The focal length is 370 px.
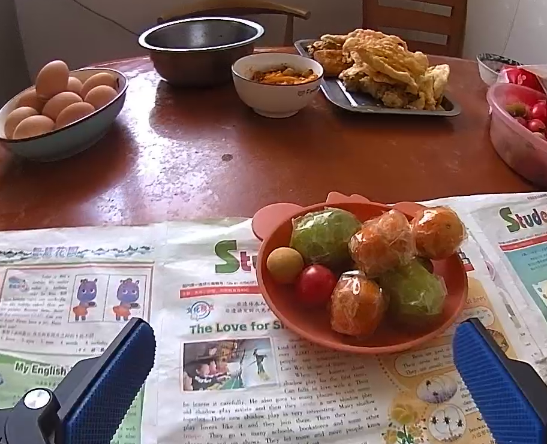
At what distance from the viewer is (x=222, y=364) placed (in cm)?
22.8

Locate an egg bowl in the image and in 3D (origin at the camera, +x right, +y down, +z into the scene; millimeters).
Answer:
(62, 135), at (-225, -91, 340)

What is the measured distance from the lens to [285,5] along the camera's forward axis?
1130 millimetres

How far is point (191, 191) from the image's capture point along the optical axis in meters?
0.347

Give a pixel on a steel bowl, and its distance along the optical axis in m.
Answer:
(200, 51), 0.438 m

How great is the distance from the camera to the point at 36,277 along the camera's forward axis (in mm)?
261

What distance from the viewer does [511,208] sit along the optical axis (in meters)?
0.339

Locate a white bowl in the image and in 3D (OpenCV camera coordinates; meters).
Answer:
[277, 93], at (0.004, -0.146, 0.406)

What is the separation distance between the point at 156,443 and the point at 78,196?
0.252 metres

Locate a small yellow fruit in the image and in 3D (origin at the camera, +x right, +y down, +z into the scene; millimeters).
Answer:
[284,263], at (8, 29, 254)

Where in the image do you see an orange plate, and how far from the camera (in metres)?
(362, 346), 0.234 metres

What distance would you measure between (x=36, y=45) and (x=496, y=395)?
1.365 meters

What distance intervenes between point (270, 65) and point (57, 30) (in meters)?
0.940

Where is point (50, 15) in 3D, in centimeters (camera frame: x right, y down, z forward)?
(-73.4, -65.9, 89.6)

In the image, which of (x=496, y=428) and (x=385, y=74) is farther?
(x=385, y=74)

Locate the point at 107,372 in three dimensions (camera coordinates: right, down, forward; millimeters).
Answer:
(-43, 38, 82)

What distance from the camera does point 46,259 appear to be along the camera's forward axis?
10.68 inches

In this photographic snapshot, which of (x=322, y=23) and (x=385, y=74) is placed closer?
(x=385, y=74)

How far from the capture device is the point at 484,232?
31.9 cm

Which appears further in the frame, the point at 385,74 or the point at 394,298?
the point at 385,74

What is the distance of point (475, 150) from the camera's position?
43.5 cm

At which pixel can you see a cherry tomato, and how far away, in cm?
(315, 283), 24.4 cm

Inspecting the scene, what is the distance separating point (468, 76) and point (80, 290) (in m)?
0.753
